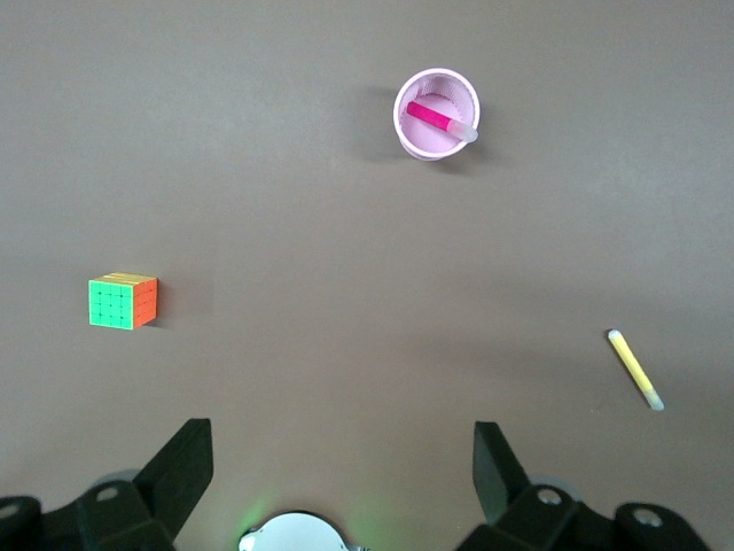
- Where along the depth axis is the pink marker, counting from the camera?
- 48.4 cm
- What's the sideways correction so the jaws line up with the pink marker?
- right by 9.1 cm
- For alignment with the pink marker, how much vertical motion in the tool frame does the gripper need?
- up by 20.5 cm
